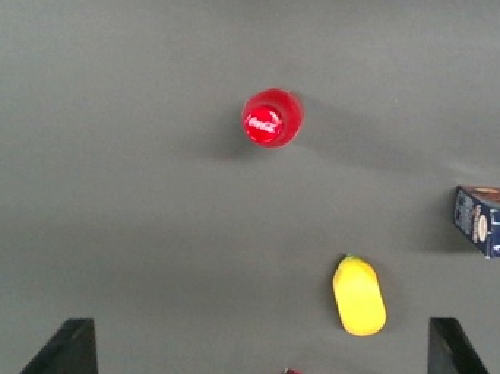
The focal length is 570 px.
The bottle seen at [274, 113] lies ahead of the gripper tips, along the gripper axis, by 32.2 cm.
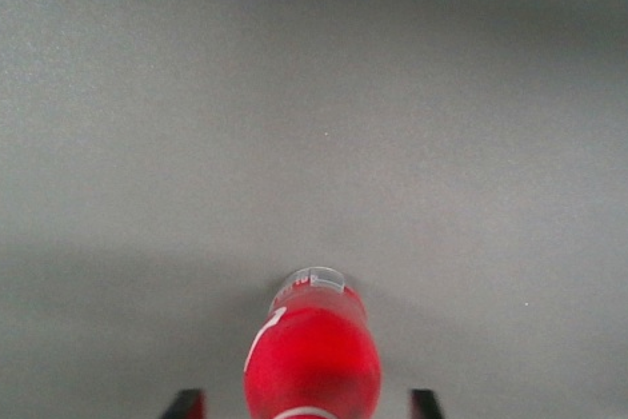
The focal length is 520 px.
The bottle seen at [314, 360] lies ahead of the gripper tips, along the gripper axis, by 1.9 cm.
